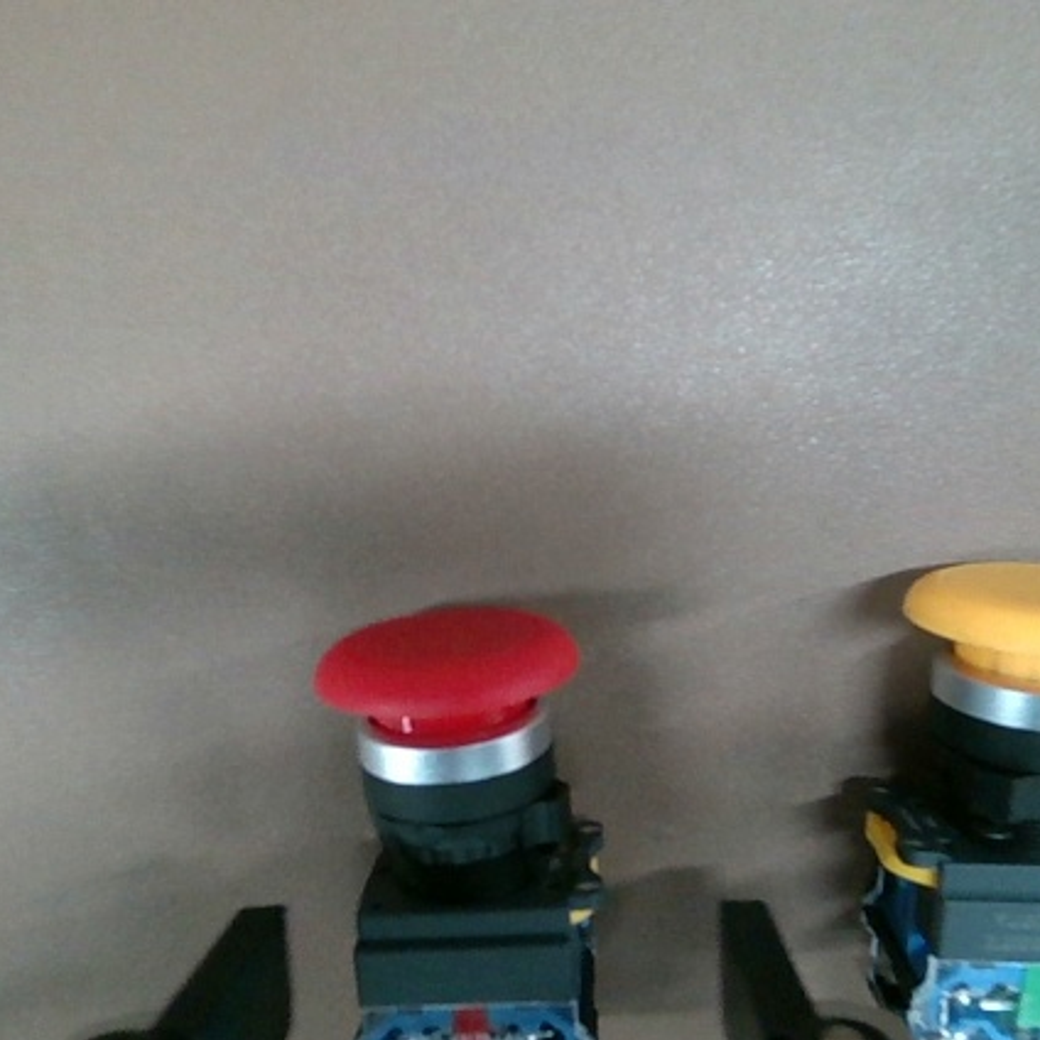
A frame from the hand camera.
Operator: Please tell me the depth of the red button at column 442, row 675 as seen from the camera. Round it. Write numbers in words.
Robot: five inches
